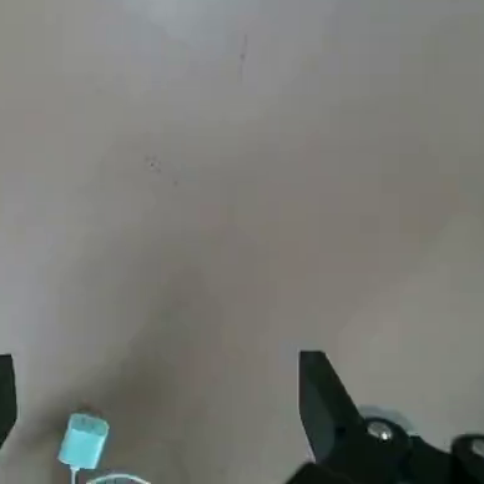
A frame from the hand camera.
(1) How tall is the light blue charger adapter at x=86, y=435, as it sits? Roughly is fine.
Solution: I'd say 28 millimeters.
